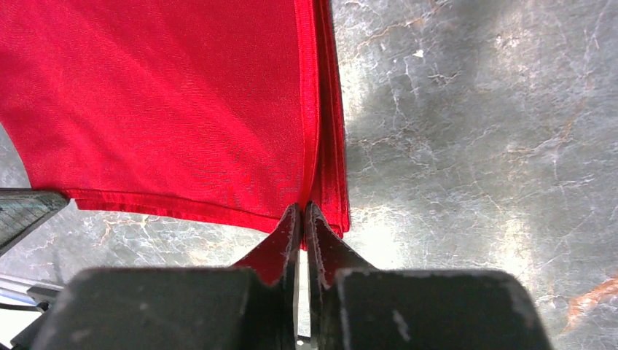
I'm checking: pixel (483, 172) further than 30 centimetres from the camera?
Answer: no
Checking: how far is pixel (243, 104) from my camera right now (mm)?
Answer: about 151 millimetres
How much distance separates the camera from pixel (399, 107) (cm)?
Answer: about 12.7 centimetres
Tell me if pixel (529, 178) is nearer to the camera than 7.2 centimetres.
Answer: no
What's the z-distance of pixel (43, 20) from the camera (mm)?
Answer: about 172 millimetres
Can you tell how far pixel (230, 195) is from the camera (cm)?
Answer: about 18.8 centimetres
